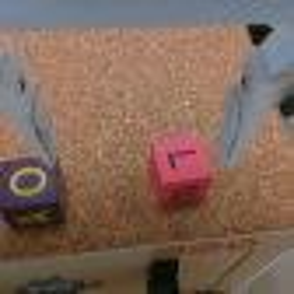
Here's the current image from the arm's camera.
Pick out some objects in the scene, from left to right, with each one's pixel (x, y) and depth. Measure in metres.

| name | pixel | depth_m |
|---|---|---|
| purple letter cube | [29, 190] | 0.224 |
| pink letter cube | [180, 169] | 0.241 |

